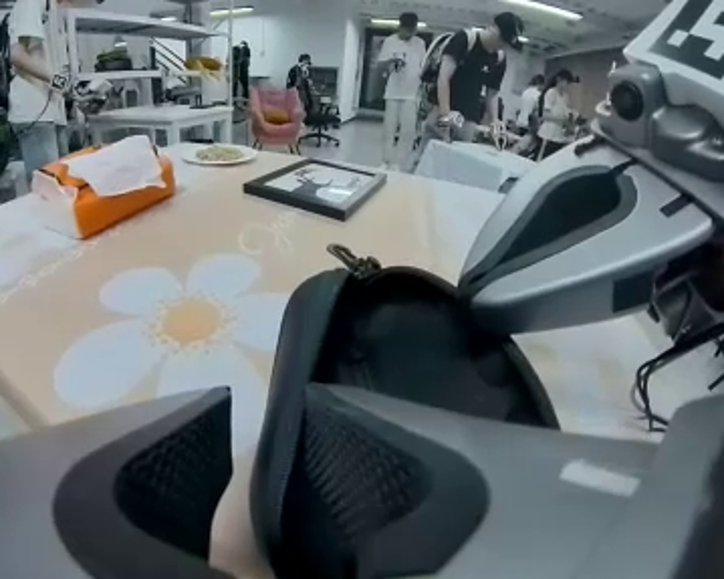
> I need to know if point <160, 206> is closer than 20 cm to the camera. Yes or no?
No.
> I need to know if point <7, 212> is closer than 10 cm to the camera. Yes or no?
No.
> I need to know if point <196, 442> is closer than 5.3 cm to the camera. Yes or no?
No.
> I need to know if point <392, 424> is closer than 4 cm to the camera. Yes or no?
No.
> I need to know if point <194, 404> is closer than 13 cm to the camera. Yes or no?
Yes.
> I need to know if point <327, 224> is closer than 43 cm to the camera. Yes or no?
Yes.
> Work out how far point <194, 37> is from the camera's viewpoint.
Roughly 220.8 cm.
